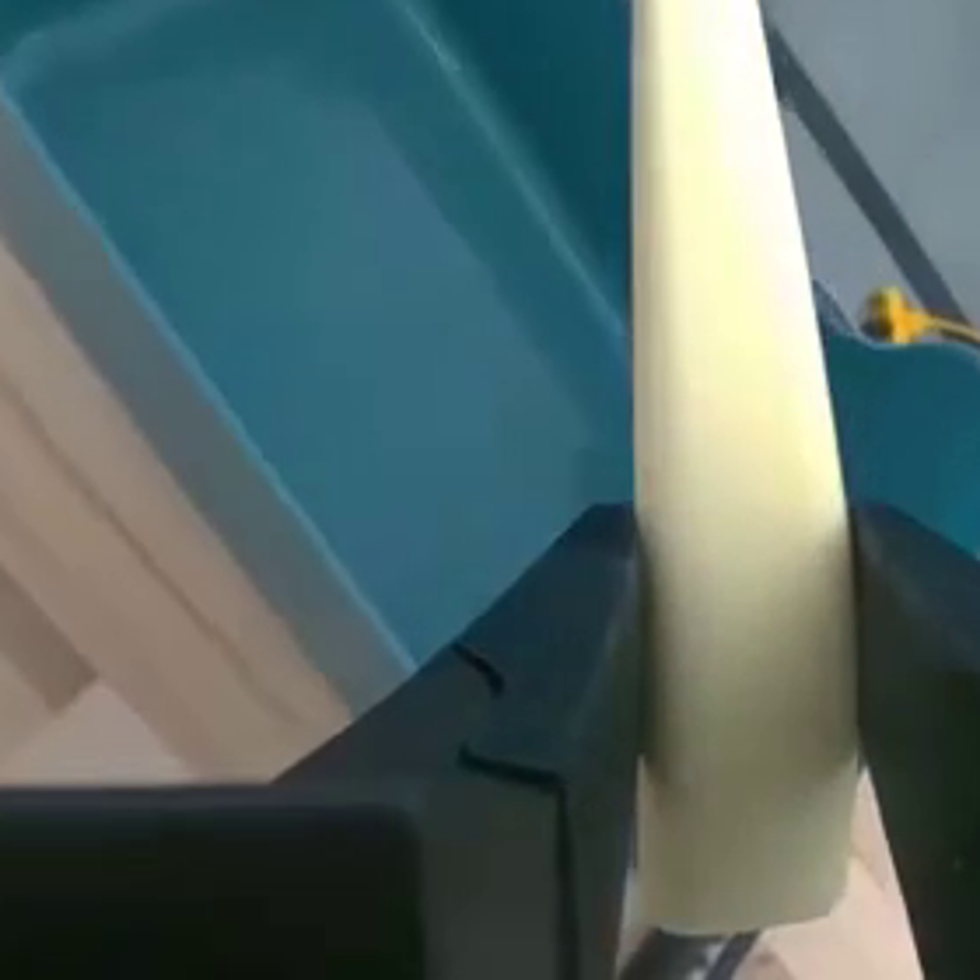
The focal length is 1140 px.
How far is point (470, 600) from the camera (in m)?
0.34
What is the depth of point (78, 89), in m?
0.32
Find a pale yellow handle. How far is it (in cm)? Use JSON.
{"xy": [743, 509], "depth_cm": 10.1}
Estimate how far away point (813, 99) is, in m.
1.80
